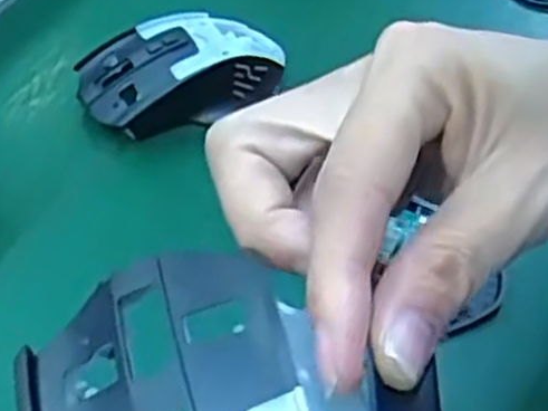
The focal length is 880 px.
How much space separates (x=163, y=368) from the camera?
17.9 cm

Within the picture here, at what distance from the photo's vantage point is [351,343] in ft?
0.57

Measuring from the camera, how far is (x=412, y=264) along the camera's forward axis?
0.613 ft

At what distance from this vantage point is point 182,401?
6.85 inches

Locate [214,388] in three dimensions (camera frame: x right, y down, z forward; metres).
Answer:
(-0.011, 0.035, 0.176)

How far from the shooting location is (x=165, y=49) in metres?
0.46

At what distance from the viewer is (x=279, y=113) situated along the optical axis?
21.3 centimetres

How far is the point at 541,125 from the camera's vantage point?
20.1 cm

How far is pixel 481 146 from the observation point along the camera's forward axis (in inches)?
7.92

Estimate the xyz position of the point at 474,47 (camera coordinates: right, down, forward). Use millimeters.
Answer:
(46, -36, 199)

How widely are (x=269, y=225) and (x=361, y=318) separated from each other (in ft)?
0.11

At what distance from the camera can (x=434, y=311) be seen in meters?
0.18

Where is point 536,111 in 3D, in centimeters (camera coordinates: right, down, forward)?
(6.1, -2.2, 20.1)

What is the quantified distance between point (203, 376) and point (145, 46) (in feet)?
1.03
